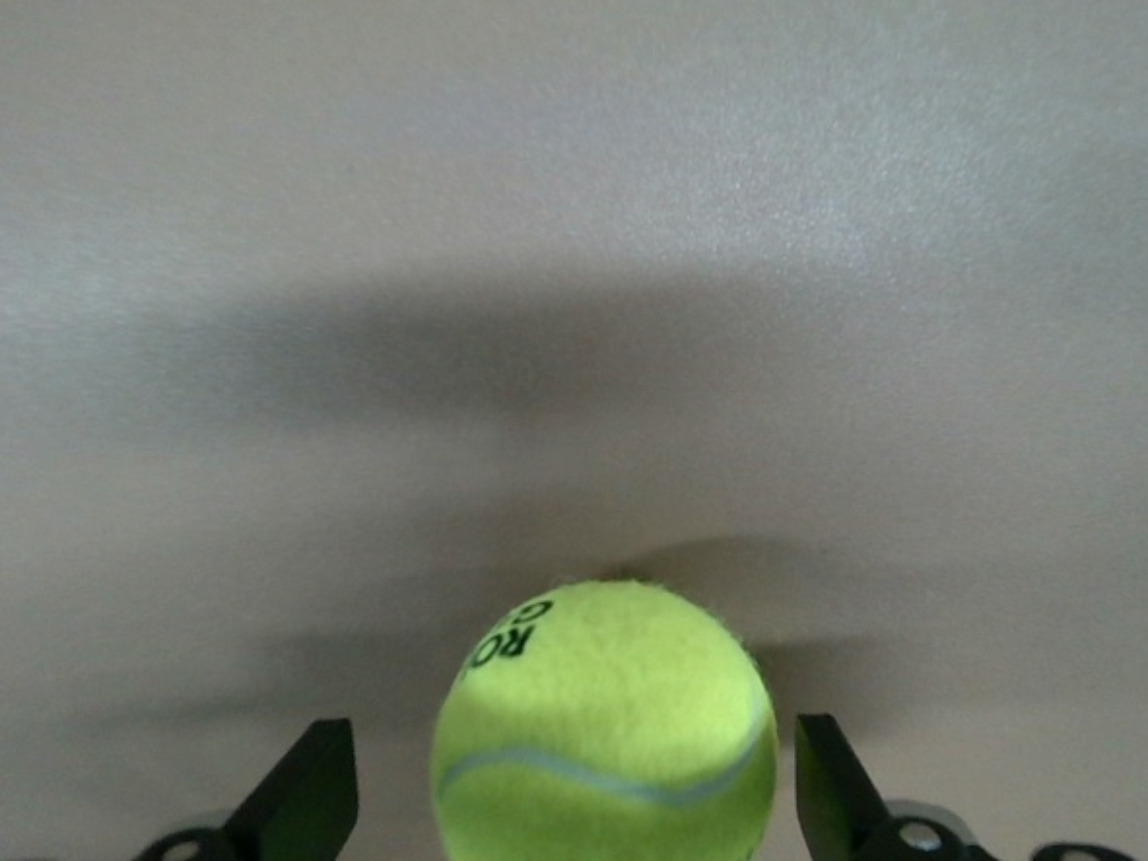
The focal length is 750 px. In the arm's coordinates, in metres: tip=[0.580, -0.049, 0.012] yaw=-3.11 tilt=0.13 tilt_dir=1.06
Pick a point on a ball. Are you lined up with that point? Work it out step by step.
Ball: pixel (607, 737)
Where the gripper would land: (576, 737)
Offset right in the image: about 0.010 m
Offset up in the image: about 0.022 m
Image right, in the arm's axes = (cos(yaw), sin(yaw)) = (cos(-3.11), sin(-3.11)) = (-1.000, -0.032)
Image up, in the arm's axes = (-sin(yaw), cos(yaw)) = (0.032, -1.000)
Move = offset right * image right + offset up * image up = 0.010 * (-1.000, -0.032) + 0.022 * (0.032, -1.000) = (-0.009, -0.022) m
New position = tip + move = (0.580, -0.049) + (-0.009, -0.022) = (0.571, -0.071) m
Length of the move = sqrt((-0.009)^2 + (-0.022)^2) = 0.024 m
Lined up (within 0.02 m)? 0.024 >= 0.02, so no
